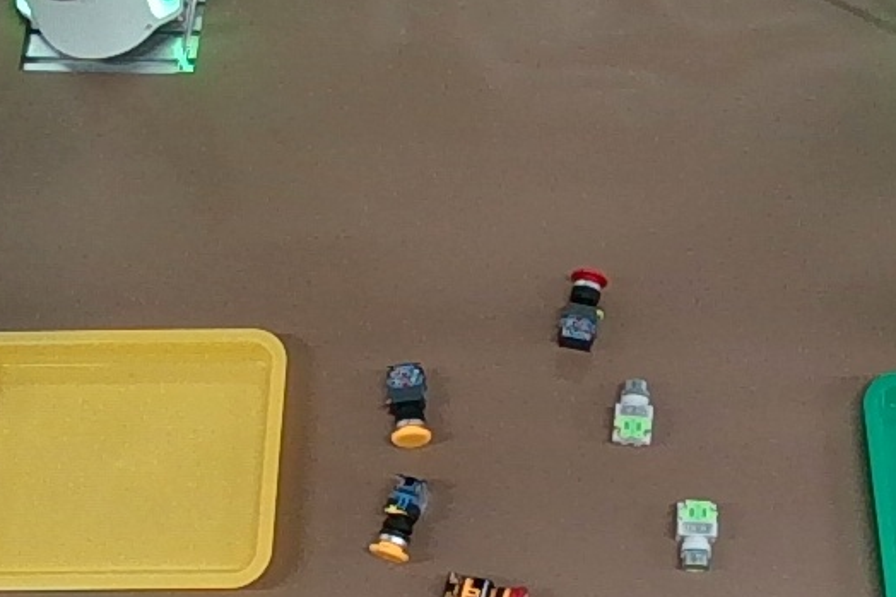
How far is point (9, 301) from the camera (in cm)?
116.3
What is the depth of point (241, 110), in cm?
123.5
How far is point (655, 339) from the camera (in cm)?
115.0
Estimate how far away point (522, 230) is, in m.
1.190
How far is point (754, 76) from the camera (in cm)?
125.4
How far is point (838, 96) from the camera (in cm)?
124.0
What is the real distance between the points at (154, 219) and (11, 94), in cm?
24.1
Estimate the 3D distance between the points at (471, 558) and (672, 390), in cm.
26.6
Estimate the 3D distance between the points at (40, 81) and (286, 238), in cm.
35.5
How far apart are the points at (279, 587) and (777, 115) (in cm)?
73.5
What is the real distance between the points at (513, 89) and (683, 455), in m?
0.457
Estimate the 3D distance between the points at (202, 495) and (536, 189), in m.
0.475
